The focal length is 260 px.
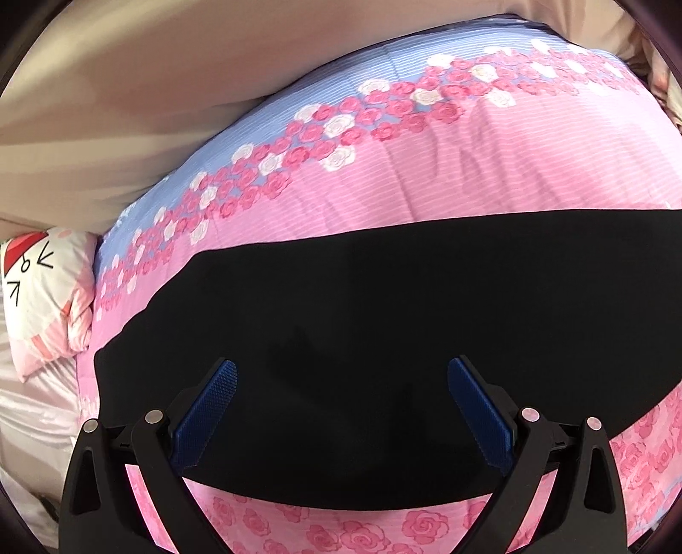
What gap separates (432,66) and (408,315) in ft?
1.050

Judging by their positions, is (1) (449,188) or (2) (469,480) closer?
(2) (469,480)

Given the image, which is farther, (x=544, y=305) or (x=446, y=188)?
(x=446, y=188)

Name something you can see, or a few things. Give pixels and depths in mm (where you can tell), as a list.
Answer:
- pink rose-print bedspread [469, 171]: 187 mm
- cartoon-print pillow [47, 298]

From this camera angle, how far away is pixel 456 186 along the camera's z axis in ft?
0.620

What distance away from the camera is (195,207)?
1.076 ft

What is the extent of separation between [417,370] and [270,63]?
0.382 m

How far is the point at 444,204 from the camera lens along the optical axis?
18.9cm

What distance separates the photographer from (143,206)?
0.427 metres

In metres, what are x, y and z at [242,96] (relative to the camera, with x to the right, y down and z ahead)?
(-0.145, -0.278, 0.299)

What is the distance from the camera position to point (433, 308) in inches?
6.04

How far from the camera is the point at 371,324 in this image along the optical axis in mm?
166

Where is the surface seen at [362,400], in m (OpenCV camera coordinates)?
(0.014, 0.072, 0.152)

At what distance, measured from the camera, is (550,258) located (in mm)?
130

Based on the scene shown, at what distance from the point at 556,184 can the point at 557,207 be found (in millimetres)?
26

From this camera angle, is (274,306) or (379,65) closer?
(274,306)

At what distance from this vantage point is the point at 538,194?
0.163 metres

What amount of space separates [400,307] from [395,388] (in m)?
0.051
